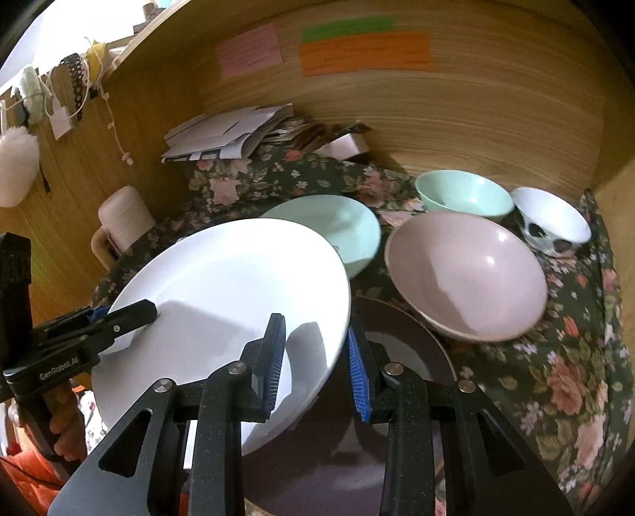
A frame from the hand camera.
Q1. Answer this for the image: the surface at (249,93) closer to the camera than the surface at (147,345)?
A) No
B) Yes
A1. A

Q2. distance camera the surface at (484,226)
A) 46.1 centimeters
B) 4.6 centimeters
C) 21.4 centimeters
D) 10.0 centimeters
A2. C

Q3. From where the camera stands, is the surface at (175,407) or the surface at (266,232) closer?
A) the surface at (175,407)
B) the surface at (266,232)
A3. A

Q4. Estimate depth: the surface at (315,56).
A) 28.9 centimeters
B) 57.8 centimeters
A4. A

